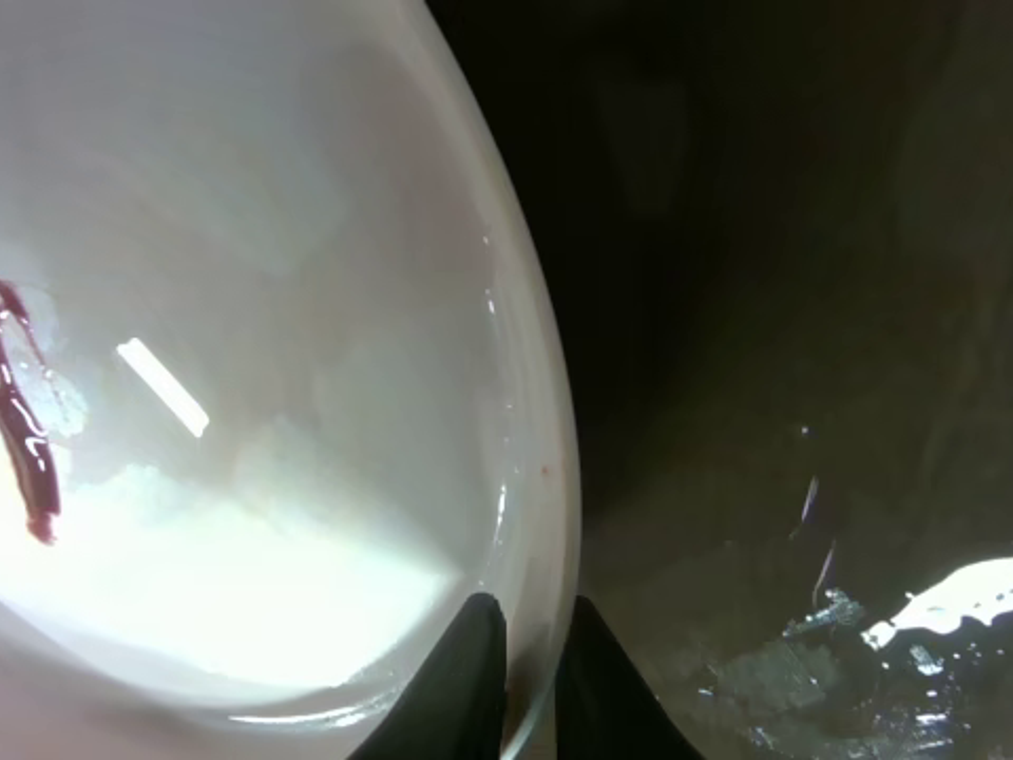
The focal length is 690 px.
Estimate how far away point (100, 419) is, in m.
0.119
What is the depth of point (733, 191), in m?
0.083
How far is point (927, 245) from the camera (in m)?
0.080
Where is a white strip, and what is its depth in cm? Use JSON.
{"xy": [136, 355], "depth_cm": 11.2}
